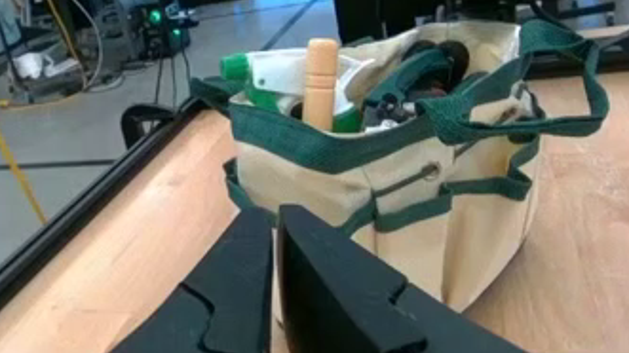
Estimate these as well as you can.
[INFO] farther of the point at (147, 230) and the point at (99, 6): the point at (99, 6)
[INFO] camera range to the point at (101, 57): 4367 mm
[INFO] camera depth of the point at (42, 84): 4407 mm
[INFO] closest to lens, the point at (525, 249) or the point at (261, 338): the point at (261, 338)
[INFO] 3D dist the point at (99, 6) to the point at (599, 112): 4651 mm
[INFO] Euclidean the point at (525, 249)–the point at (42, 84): 4609 mm
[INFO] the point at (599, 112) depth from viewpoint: 310 mm
